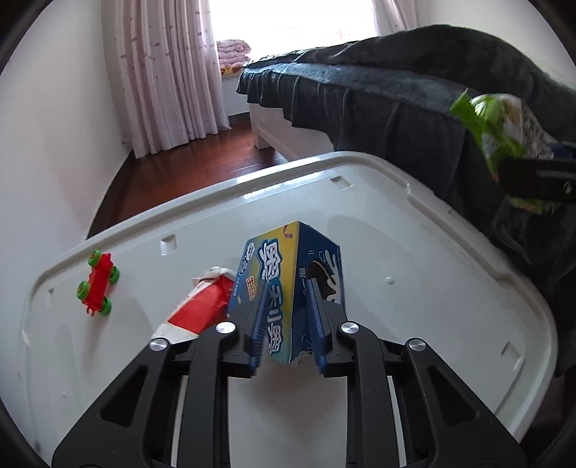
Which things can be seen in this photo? A pale surface, black gripper fingers, a blue and yellow box-like object, a red and white item, a red and green item, a crinkly green item, curtains and black material are in view.
At what distance from the camera does the curtain @ (162, 72) appear? Tell me briefly. Close to 105.8 cm.
Could you estimate how far point (237, 46) is from the camera? Answer in a sentence. It's 131.6 cm away.
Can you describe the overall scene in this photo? Black gripper fingers reach over a pale, rounded surface towards a dark blue and yellow box-like object. A red and white item and a small red and green toy-like item are also on the surface. Behind it are a dark brown floor, pale curtains by a bright window, and a long piece covered in black material.
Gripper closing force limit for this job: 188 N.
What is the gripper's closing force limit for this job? 188 N
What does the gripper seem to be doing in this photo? Reaching for or handling a small box-like object
What depth would a depth sensor at the camera report for the spot @ (414, 259)? Answer in a sentence. The camera is 18.6 cm from the spot @ (414, 259).
